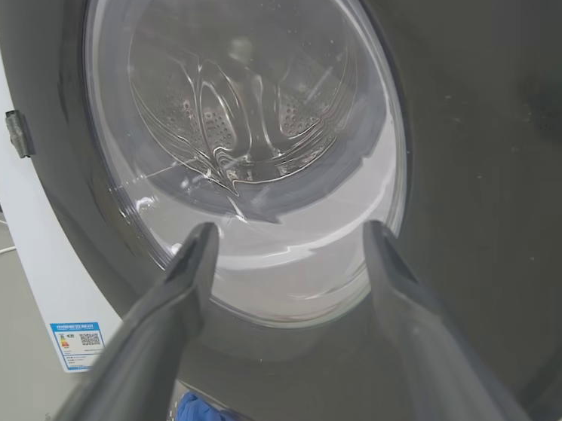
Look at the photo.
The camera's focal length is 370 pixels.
1. Looking at this photo, would you say the spot at pixel x=11, y=397 is nearer to the camera than the spot at pixel x=12, y=193? (yes/no)
No
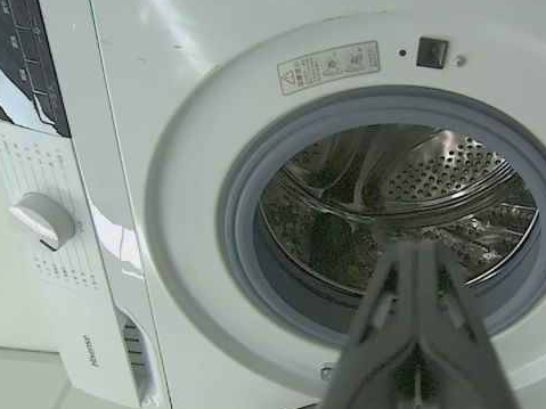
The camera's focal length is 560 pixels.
2. Looking at this photo, would you say the spot at pixel x=463, y=120 is nearer to the camera than the spot at pixel x=513, y=276? (yes/no)
Yes
